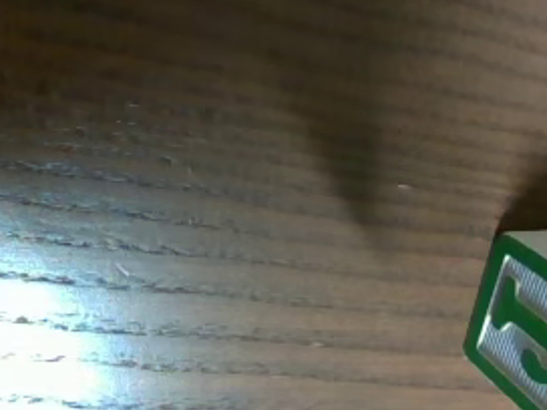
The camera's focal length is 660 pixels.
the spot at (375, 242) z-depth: 12.5 cm.
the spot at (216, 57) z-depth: 10.0 cm.
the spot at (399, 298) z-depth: 13.2 cm.
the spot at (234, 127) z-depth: 10.6 cm.
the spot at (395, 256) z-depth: 12.8 cm.
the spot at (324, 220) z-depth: 11.9 cm.
